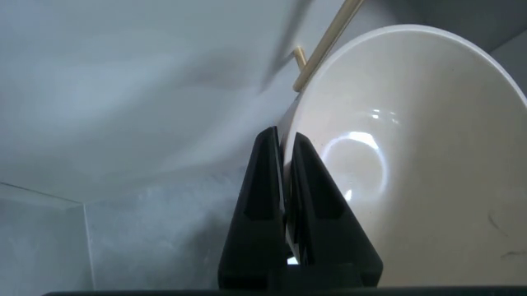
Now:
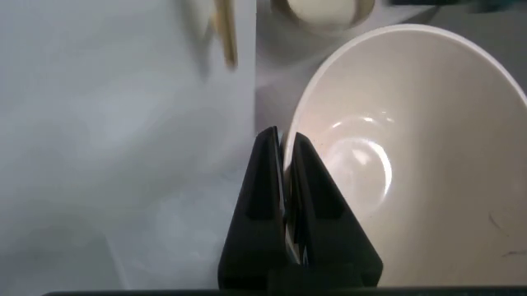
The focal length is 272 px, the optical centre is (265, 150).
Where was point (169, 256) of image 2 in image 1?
[143, 238]
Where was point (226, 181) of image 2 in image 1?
[216, 178]
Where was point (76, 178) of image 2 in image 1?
[116, 143]
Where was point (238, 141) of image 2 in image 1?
[249, 144]
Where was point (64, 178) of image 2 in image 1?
[107, 141]
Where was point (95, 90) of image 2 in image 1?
[191, 76]
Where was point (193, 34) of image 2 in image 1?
[283, 55]
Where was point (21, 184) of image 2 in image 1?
[75, 137]
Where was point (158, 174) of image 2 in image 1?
[172, 157]
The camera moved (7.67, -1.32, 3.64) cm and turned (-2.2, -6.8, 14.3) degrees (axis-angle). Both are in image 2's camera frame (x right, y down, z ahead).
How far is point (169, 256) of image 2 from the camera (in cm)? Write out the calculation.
Same point in image 1: (143, 238)
Lens distortion: small
Corrected for the turn = (143, 238) rotated by (2.2, 6.8, -14.3) degrees = (203, 245)
Disparity in x = 203 − 169 = 34 px
Pixels from centre = 203 − 265 = -62 px
Depth = (focal length × move right − pixels from centre × move ahead) ÷ disparity = (272 × 7.67 − (-62) × 3.64) ÷ 34 = (2086.24 − (-225.68)) ÷ 34 = 2311.92 ÷ 34 = 68.0 cm
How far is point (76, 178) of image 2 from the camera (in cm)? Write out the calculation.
Same point in image 1: (116, 143)
Lens distortion: small
Corrected for the turn = (116, 143) rotated by (2.2, 6.8, -14.3) degrees = (157, 164)
Disparity in x = 157 − 76 = 81 px
Pixels from centre = 157 − 265 = -108 px
Depth = (focal length × move right − pixels from centre × move ahead) ÷ disparity = (272 × 7.67 − (-108) × 3.64) ÷ 81 = (2086.24 − (-393.12)) ÷ 81 = 2479.36 ÷ 81 = 30.6 cm
